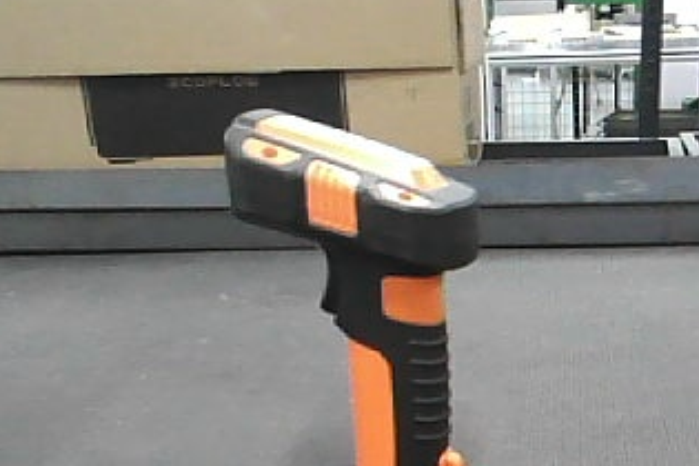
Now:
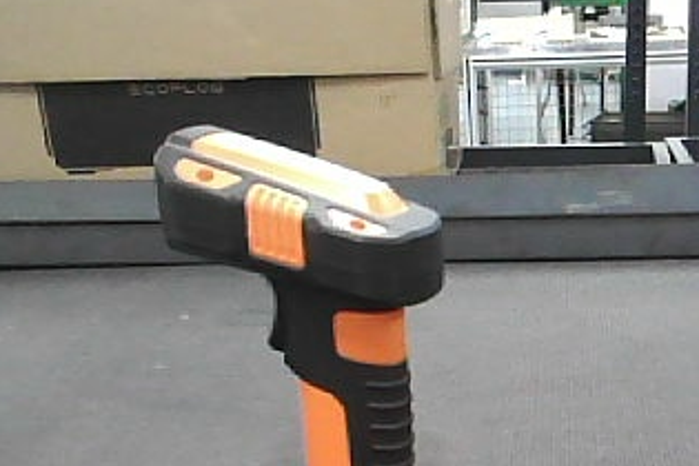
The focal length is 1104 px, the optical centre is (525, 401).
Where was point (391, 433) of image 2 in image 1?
[430, 388]
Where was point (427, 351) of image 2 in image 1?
[457, 326]
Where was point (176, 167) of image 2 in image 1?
[244, 145]
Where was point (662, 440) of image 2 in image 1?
[675, 407]
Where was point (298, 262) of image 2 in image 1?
[351, 230]
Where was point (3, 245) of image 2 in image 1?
[47, 231]
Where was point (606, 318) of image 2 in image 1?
[623, 299]
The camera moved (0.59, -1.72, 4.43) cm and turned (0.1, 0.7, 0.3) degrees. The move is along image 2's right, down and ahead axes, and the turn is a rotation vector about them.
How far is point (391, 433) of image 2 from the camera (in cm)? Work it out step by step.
Same point in image 1: (430, 388)
Lens distortion: small
Corrected for the turn = (430, 388) rotated by (-0.1, -0.7, -0.3) degrees = (416, 390)
Parallax in y = 390 - 433 = -43 px
Pixels from centre = 390 - 401 = -11 px
Depth = (focal length · move down - pixels from centre · move ahead) / parallax = (1104 · (-1.72) - (-11) · 4.43) / (-43) = (-1898.88 - (-48.73)) / (-43) = -1850.15 / (-43) = 43.0 cm
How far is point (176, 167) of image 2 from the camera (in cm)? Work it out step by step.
Same point in image 1: (244, 145)
Lens distortion: small
Corrected for the turn = (244, 145) rotated by (-0.1, -0.7, -0.3) degrees = (228, 148)
Parallax in x = 228 - 176 = 52 px
Pixels from centre = 228 - 525 = -297 px
Depth = (focal length · move right - pixels from centre · move ahead) / parallax = (1104 · 0.59 - (-297) · 4.43) / 52 = (651.36 - (-1315.71)) / 52 = 1967.07 / 52 = 37.8 cm
